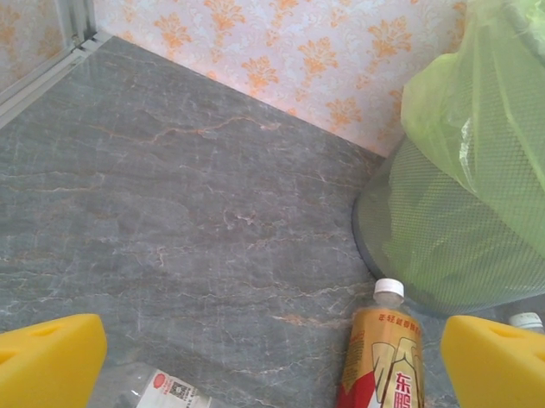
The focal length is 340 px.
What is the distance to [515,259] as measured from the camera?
0.296 metres

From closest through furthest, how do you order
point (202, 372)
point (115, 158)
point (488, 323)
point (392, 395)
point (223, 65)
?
point (488, 323) → point (392, 395) → point (202, 372) → point (115, 158) → point (223, 65)

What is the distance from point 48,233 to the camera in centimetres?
32.9

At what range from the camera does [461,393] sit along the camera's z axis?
8.7cm

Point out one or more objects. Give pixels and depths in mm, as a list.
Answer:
- bin (463,214): 319 mm

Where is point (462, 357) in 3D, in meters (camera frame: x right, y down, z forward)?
(0.049, 0.039, 0.087)

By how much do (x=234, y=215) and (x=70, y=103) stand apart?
0.823 ft

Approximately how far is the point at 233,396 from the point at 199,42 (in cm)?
46.7

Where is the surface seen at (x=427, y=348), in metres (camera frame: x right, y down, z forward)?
(0.179, 0.166, 0.389)

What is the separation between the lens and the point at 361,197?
457mm

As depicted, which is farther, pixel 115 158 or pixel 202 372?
pixel 115 158

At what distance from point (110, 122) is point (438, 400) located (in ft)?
1.626

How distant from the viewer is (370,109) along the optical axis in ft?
1.672

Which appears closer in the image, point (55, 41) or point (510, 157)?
point (510, 157)

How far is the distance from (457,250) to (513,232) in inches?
2.40

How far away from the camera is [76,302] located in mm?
304

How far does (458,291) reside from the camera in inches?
14.41

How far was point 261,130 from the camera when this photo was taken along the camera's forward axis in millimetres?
499
